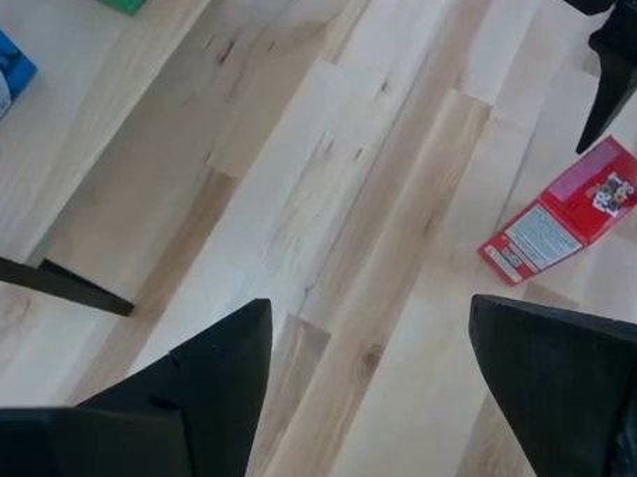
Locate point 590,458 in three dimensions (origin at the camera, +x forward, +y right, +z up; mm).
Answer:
(64, 39, -32)

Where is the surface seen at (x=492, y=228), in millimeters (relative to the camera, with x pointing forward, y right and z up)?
(398, 155, 9)

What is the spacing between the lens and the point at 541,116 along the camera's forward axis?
0.430 metres

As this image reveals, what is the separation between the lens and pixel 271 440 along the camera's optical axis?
0.347 metres

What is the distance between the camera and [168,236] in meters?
0.391

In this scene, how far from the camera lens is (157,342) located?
0.366 m

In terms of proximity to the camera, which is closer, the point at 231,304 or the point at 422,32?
the point at 231,304

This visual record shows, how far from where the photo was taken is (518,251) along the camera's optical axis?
1.095 ft

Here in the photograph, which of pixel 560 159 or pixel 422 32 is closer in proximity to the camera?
pixel 560 159

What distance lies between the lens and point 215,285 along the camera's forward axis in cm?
38.1

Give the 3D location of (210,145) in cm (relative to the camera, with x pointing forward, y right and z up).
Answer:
(41.6, -9.9, 8.5)

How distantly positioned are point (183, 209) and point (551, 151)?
34.2 centimetres

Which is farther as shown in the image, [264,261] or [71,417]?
[264,261]

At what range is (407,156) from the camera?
16.40 inches

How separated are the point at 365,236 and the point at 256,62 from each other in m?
0.203

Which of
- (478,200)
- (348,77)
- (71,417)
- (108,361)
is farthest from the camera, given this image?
(348,77)

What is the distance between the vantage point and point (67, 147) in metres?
0.249

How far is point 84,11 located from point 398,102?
270 millimetres

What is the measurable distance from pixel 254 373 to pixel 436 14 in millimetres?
471

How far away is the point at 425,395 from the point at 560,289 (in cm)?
15.0

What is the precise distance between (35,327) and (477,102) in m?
0.437

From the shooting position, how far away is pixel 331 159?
0.415m

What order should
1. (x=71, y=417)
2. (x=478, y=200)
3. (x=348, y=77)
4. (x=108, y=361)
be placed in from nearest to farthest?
1. (x=71, y=417)
2. (x=108, y=361)
3. (x=478, y=200)
4. (x=348, y=77)
